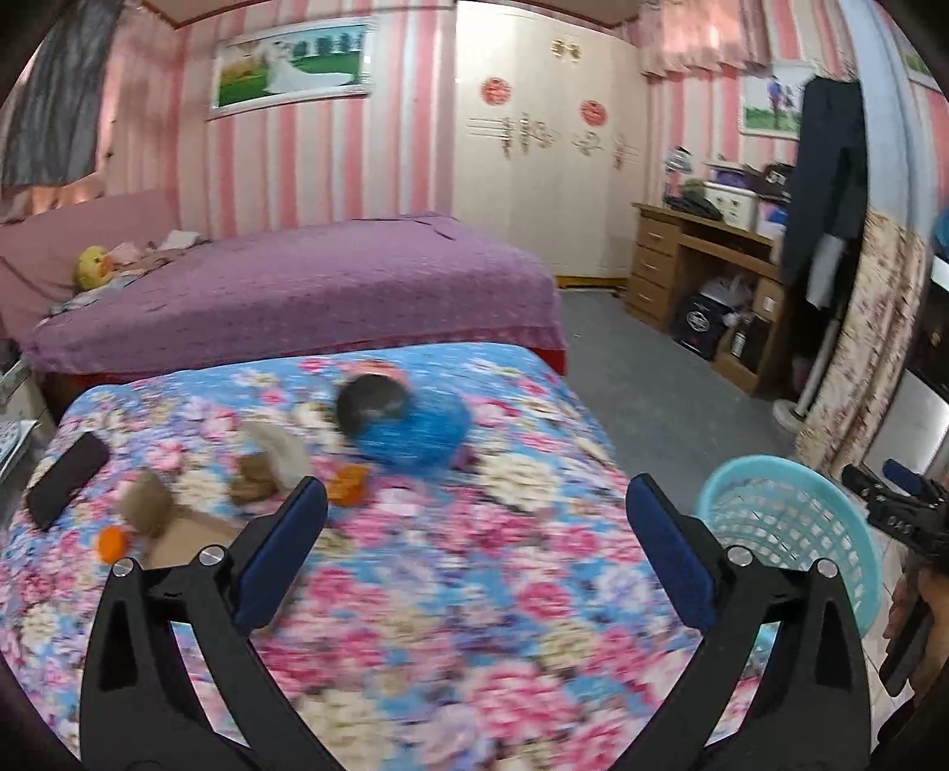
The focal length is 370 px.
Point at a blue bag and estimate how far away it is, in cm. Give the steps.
Location: (410, 433)
Edges: (382, 464), (464, 403)
Span in the image = √((464 − 382)² + (464 − 403)²) = 102 px
Actual span ≈ 8.5 cm
Depth = focal length × actual span / span in the image = 370 × 8.5 / 102 = 30.8 cm
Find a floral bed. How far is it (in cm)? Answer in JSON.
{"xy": [534, 593], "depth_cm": 20.7}
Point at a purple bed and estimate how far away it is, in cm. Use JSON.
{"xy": [297, 285], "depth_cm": 90.4}
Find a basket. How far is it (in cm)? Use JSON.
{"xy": [742, 463], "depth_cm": 30.2}
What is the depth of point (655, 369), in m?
1.57
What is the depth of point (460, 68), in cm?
170.2
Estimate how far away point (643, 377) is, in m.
1.51
